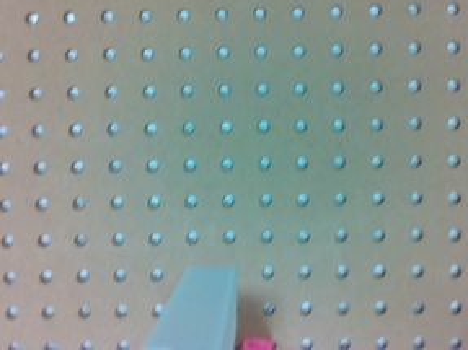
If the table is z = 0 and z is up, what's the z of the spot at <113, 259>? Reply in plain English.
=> Its height is 0.0 centimetres.
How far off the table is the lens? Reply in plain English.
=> The camera is at 32.9 centimetres.
